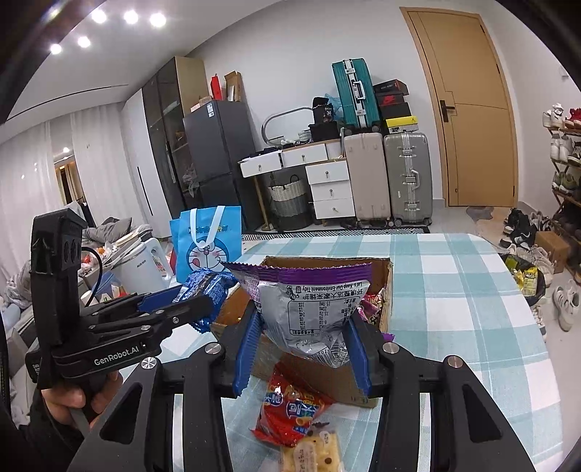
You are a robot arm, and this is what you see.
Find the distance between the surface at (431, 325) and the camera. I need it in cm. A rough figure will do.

28

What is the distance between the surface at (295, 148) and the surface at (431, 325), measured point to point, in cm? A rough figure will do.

210

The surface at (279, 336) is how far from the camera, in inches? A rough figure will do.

4

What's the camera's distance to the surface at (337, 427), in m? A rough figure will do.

0.18

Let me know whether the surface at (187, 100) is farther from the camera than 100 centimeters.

yep

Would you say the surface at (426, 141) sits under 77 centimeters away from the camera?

nope

